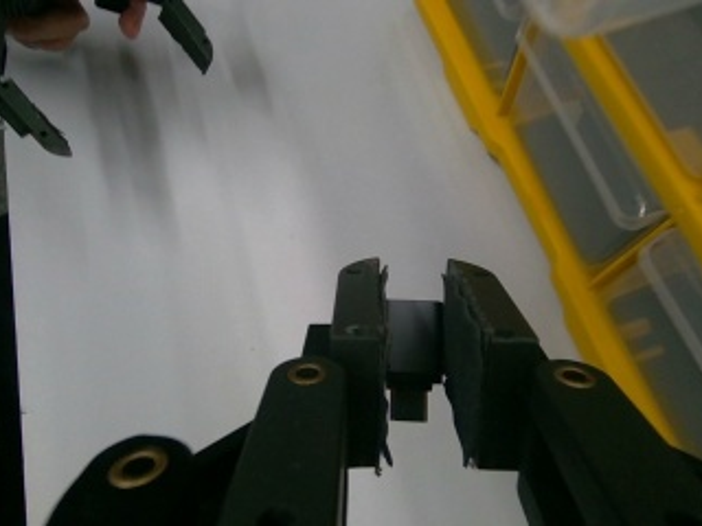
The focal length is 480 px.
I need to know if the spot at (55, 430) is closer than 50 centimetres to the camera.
Yes
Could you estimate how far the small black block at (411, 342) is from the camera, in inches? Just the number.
3.4
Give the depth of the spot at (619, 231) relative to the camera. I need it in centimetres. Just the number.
22.0
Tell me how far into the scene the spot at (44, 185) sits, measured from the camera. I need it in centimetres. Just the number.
32.2
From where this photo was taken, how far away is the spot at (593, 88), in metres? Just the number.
0.198
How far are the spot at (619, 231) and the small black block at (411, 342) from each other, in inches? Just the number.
7.0
